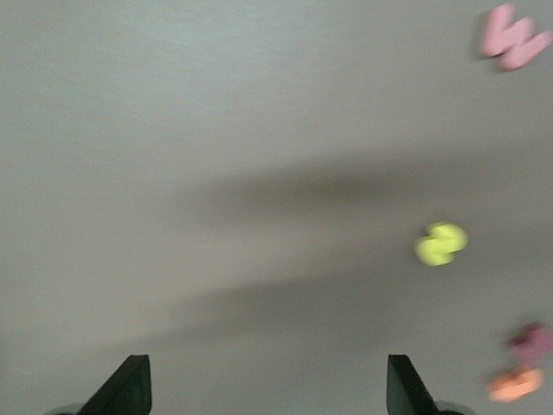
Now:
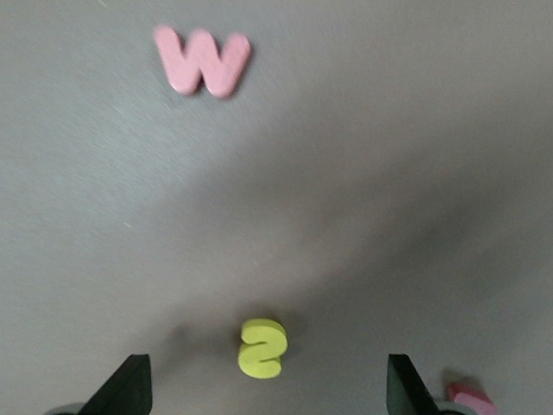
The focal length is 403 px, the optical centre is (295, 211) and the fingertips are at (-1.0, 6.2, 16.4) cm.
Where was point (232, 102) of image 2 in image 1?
[509, 75]
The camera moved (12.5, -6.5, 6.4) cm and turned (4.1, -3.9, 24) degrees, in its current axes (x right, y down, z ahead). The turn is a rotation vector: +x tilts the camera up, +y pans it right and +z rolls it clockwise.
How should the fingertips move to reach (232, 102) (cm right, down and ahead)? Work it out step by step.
In image 1: (509, 75)
Lens distortion: small
Corrected for the turn = (509, 75) rotated by (-4.1, 3.9, -24) degrees = (468, 21)
Parallax in x = 468 - 232 = 236 px
Pixels from centre = 468 - 295 = 173 px
Depth = (focal length * move right - pixels from centre * move ahead) / parallax = (403 * 12.5 - 173 * 6.4) / 236 = (5037.5 - 1107.2) / 236 = 3930.3 / 236 = 16.7 cm
Right of the camera = (x - centre x) * depth / focal length = (232 - 295) * 16.7 / 403 = -2.6 cm
Down from the camera = (y - centre y) * depth / focal length = (102 - 211) * 16.7 / 403 = -4.5 cm
Offset = (right, down, depth) - fingertips = (-2.6, -4.5, 16.7) - (-1.0, 6.2, 16.4) = (-1.6, -10.7, 0.3) cm
Would closing now pinch that exact spot? no
